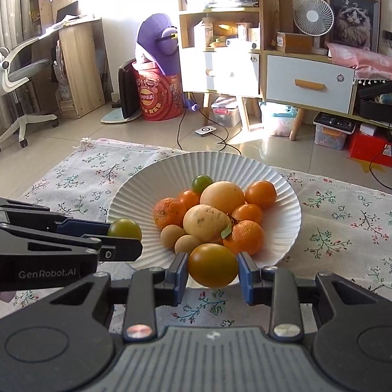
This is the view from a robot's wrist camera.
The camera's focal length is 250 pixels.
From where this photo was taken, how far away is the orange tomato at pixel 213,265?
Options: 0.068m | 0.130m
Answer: 0.130m
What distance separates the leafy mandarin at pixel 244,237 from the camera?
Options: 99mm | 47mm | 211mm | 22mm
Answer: 211mm
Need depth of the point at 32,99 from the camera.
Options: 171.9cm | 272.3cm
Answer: 171.9cm
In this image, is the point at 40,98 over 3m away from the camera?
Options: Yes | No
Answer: No
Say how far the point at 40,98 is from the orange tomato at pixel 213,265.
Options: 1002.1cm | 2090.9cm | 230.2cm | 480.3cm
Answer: 230.2cm
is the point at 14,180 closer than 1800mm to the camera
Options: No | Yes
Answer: Yes
